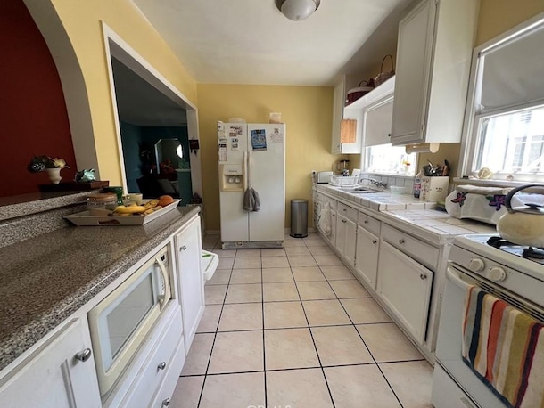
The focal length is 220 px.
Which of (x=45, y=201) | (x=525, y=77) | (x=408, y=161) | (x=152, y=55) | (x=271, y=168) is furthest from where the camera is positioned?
(x=271, y=168)

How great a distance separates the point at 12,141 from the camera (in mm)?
1436

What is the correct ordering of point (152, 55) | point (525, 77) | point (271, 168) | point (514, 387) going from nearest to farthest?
1. point (514, 387)
2. point (525, 77)
3. point (152, 55)
4. point (271, 168)

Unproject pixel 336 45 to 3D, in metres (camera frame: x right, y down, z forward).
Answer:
(0.69, -1.68, 2.37)

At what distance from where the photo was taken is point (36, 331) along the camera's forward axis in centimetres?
43

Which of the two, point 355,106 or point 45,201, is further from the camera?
point 355,106

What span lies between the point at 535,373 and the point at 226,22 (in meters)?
2.76

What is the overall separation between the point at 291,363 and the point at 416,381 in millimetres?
725

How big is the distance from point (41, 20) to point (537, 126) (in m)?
2.81

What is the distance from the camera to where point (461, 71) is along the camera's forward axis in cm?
162

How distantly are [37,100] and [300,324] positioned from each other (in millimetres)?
2254

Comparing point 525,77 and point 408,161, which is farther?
point 408,161

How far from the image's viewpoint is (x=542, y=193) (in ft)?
3.64

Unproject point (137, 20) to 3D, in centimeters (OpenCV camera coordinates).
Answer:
(-108, -148, 185)

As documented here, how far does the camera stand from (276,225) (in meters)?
3.24

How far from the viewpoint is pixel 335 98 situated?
3474 millimetres

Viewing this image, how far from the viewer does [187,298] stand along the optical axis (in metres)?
1.38

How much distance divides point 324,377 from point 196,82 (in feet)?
12.7

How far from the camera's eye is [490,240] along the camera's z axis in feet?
3.00

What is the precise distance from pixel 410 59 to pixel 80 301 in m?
2.46

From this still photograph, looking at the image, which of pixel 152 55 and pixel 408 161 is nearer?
pixel 152 55

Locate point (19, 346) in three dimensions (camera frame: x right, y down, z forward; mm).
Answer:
(-437, 247, 398)

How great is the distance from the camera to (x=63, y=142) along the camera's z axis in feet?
4.56
